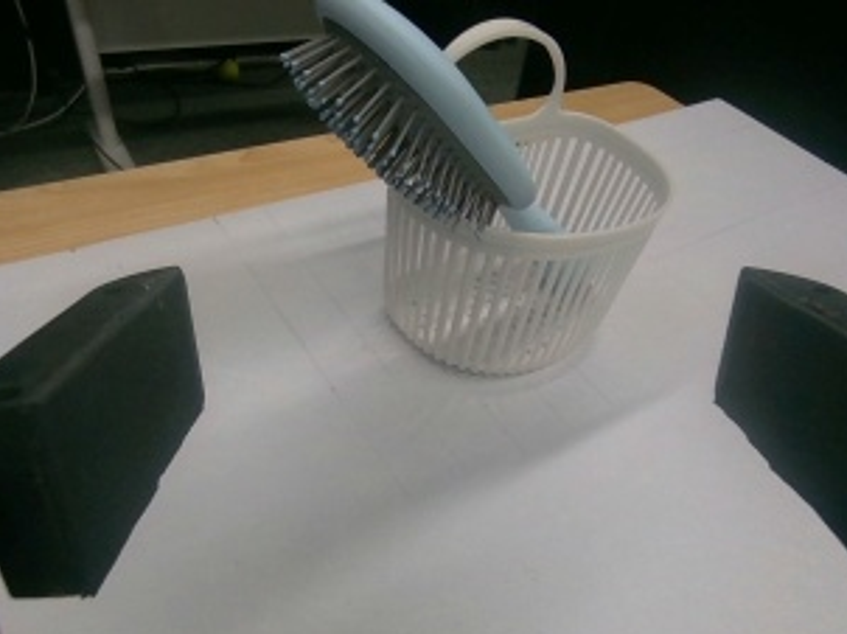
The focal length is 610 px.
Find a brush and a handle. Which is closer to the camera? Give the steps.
Brush: pixel (382, 82), depth ≈ 18.9 cm
Handle: pixel (500, 29), depth ≈ 26.8 cm
Comparison: 18.9 < 26.8
Closer: brush
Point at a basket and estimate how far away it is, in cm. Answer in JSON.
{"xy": [500, 293], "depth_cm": 26.5}
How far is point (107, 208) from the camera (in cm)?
38.8
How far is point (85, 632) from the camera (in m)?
0.202
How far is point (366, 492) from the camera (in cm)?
25.5
